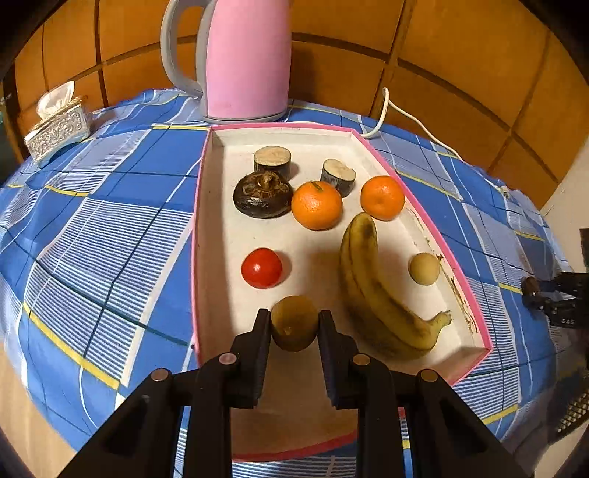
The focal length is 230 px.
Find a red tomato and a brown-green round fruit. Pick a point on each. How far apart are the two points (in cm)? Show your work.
Red tomato: pixel (262, 266), depth ≈ 13.3 cm
Brown-green round fruit: pixel (293, 316), depth ≈ 10.9 cm
Difference across the image ≈ 3.0 cm
Depth difference = 13.3 - 10.9 = 2.4 cm
Straight-line distance = sqrt(difference across the image^2 + depth difference^2) = sqrt(3.0^2 + 2.4^2) = 3.8 cm
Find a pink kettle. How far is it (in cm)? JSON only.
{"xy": [256, 80], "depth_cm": 23.6}
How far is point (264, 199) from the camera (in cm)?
16.8
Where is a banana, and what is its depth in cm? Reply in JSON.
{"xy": [395, 331], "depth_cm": 11.7}
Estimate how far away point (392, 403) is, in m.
0.053
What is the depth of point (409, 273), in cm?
17.2
